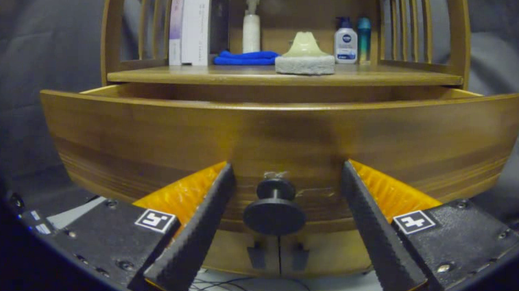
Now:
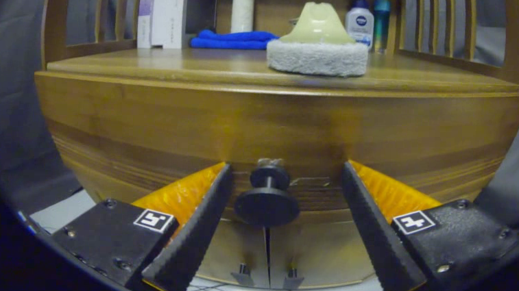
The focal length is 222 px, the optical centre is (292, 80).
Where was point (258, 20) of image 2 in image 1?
[264, 42]
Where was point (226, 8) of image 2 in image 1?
[238, 33]
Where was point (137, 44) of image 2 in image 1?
[169, 62]
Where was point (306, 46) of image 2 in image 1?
[297, 59]
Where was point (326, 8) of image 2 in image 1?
[309, 36]
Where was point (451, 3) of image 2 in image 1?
[414, 18]
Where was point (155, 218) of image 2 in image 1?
on the gripper
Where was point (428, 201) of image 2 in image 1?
on the gripper
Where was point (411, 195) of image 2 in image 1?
on the gripper
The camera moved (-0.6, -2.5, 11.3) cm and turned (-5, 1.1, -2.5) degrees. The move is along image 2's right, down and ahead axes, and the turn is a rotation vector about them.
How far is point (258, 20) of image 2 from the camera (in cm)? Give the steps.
In image 1: (264, 42)
Lens distortion: too large to triangulate
Depth ≈ 46.2 cm
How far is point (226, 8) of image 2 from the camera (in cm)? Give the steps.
In image 1: (238, 33)
Lens distortion: too large to triangulate
Depth ≈ 45.1 cm
